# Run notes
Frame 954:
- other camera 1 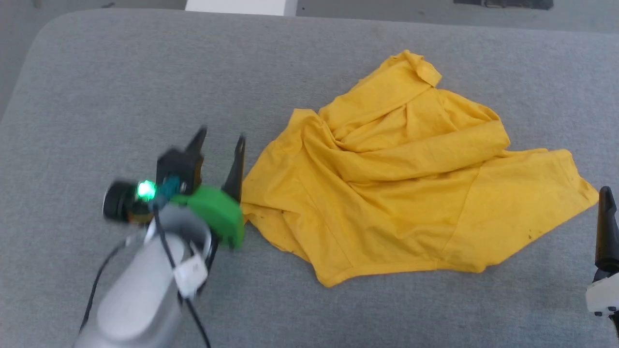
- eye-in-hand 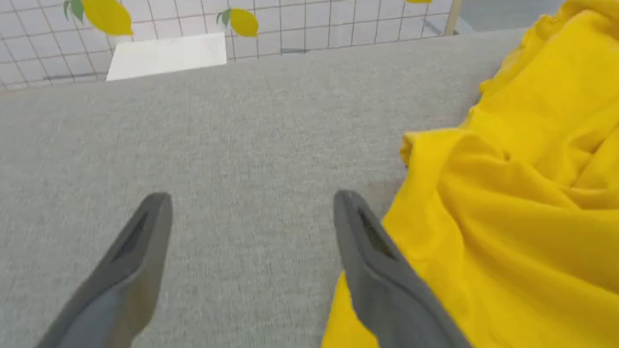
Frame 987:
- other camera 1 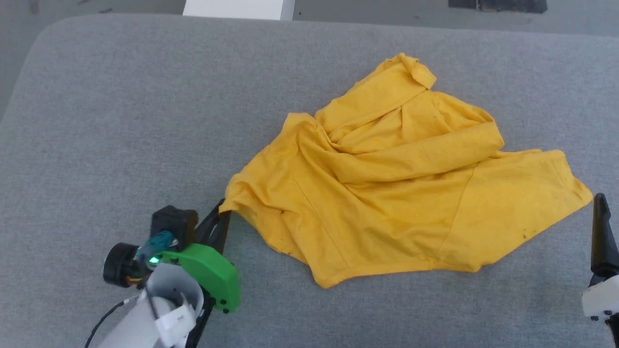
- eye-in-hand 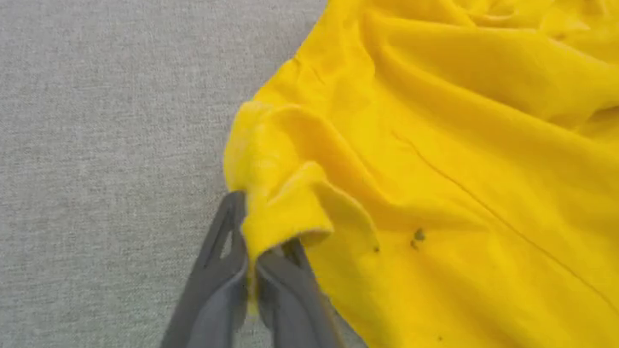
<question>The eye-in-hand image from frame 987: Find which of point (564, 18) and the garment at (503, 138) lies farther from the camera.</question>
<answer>Point (564, 18)</answer>
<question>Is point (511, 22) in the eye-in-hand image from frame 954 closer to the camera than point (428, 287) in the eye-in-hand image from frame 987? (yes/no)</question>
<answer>No</answer>
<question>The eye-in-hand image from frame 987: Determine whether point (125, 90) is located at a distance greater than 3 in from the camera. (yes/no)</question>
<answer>Yes</answer>
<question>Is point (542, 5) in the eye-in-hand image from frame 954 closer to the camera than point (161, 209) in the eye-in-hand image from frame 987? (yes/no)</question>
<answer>No</answer>
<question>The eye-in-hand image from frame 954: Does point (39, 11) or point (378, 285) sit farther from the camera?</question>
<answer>Point (39, 11)</answer>
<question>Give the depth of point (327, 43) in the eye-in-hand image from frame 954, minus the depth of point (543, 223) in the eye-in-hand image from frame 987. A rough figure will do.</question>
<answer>27 in</answer>
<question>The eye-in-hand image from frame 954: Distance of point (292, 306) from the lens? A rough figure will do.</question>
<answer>About 7 in</answer>
